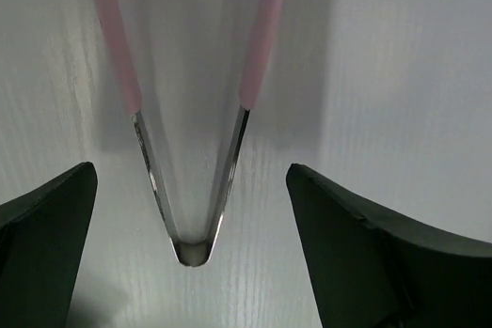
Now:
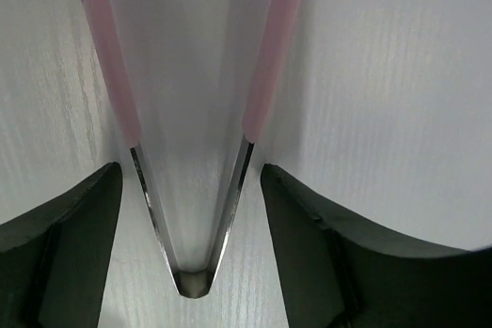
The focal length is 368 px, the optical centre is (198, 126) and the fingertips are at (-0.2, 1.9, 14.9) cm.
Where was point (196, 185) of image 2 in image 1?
[195, 156]
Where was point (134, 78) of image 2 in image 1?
[134, 49]
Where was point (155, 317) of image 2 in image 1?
[157, 288]
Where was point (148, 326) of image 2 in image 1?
[149, 298]
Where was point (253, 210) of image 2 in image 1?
[250, 183]
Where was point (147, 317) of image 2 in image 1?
[148, 288]
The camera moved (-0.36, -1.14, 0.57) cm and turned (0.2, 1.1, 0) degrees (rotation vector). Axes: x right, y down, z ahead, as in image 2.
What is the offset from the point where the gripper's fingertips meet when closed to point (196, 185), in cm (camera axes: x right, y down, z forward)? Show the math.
Same point in image 1: (195, 156)
Lens distortion: small
Corrected for the turn = (195, 156) rotated by (-0.2, -1.1, 0) degrees = (188, 157)
Shift in y = 157 - 185 = -28 px
Pixels from centre = 157 - 126 = 31 px
Depth = (focal length · move down - pixels from centre · move ahead) / shift = (368 · (-1.14) - 31 · 0.57) / (-28) = (-419.52 - 17.67) / (-28) = -437.19 / (-28) = 15.6 cm
Right of the camera = (x - centre x) · depth / focal length = (196 - 198) · 15.6 / 368 = -0.1 cm
Down from the camera = (y - centre y) · depth / focal length = (185 - 126) · 15.6 / 368 = 2.5 cm
From the fingertips = (right, down, depth) - fingertips = (-0.1, 2.5, 15.6) - (-0.2, 1.9, 14.9) = (0.1, 0.6, 0.7) cm
Between the fingers? yes
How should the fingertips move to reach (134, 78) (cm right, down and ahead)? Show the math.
Same point in image 1: (134, 49)
Lens distortion: small
Corrected for the turn = (134, 49) rotated by (-0.2, -1.1, 0) degrees = (127, 50)
Shift in y = 50 - 78 = -28 px
Pixels from centre = 50 - 126 = -76 px
Depth = (focal length · move down - pixels from centre · move ahead) / shift = (368 · (-1.14) - (-76) · 0.57) / (-28) = (-419.52 - (-43.32)) / (-28) = -376.2 / (-28) = 13.4 cm
Right of the camera = (x - centre x) · depth / focal length = (134 - 198) · 13.4 / 368 = -2.3 cm
Down from the camera = (y - centre y) · depth / focal length = (78 - 126) · 13.4 / 368 = -1.7 cm
From the fingertips = (right, down, depth) - fingertips = (-2.3, -1.7, 13.4) - (-0.2, 1.9, 14.9) = (-2.1, -3.6, -1.5) cm
Between the fingers? no
